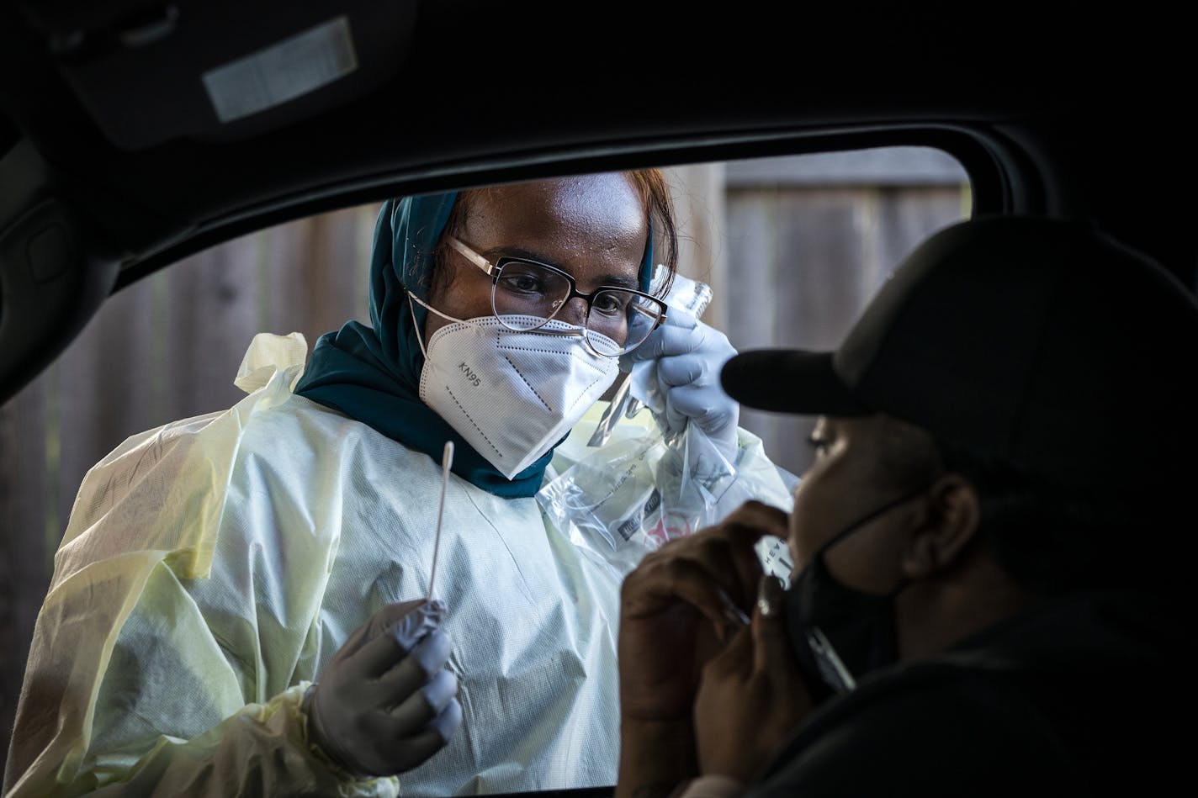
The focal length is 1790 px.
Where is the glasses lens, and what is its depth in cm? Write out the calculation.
Pixel: (621, 320)
Endpoints: (587, 335), (660, 302)
Apparent span = sqrt((660 - 587)**2 + (335 - 302)**2) = 80 px
Real span ~ 5.4 cm
Depth = focal length * real span / apparent span = 1790 * 5.4 / 80 = 120.8 cm
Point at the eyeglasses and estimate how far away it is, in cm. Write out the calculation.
Pixel: (556, 289)
Endpoints: (446, 239), (652, 330)
Apparent span = sqrt((652 - 446)**2 + (330 - 239)**2) = 225 px
Real span ~ 14.6 cm
Depth = focal length * real span / apparent span = 1790 * 14.6 / 225 = 116.2 cm
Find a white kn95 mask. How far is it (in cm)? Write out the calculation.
Pixel: (511, 385)
Endpoints: (421, 380), (605, 389)
Apparent span = sqrt((605 - 421)**2 + (389 - 380)**2) = 184 px
Real span ~ 11.9 cm
Depth = focal length * real span / apparent span = 1790 * 11.9 / 184 = 115.8 cm
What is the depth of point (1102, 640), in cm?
69.1
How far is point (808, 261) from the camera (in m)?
1.764
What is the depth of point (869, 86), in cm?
75.8
